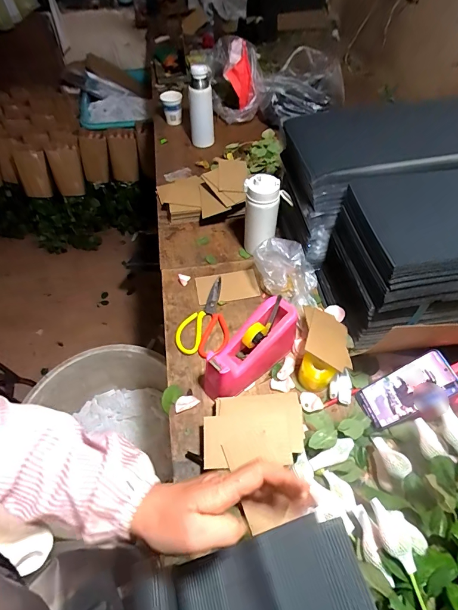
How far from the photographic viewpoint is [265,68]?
5.314 feet

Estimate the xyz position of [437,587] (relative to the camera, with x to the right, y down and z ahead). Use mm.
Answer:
(235, 318, 394)

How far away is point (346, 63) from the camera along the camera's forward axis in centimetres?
146.2

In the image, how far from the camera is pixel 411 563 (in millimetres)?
417

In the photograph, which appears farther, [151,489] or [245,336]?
[245,336]

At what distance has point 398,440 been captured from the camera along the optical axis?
0.606 meters

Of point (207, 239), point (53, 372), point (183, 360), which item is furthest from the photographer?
point (53, 372)

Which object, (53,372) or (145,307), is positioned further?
(145,307)

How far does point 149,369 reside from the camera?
4.004ft

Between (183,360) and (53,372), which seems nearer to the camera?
(183,360)

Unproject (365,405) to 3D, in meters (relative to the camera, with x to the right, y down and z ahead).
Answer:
(0.248, 0.184, 0.639)

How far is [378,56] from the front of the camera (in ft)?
4.668

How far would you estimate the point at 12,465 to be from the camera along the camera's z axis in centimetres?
33.1

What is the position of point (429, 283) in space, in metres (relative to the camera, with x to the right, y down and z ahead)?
(0.320, -0.035, 0.561)

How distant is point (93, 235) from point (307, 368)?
5.682 feet

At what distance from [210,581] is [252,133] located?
1.291 metres

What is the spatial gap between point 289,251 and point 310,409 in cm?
32.5

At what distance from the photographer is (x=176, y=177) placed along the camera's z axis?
1.080 metres

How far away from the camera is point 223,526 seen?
0.988ft

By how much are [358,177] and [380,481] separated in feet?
1.758

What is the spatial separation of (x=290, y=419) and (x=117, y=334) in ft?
4.216

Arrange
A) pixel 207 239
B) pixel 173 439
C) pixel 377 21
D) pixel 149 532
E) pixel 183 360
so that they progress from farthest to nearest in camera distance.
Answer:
pixel 377 21 > pixel 207 239 > pixel 183 360 > pixel 173 439 > pixel 149 532

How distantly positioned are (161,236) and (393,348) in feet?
2.008
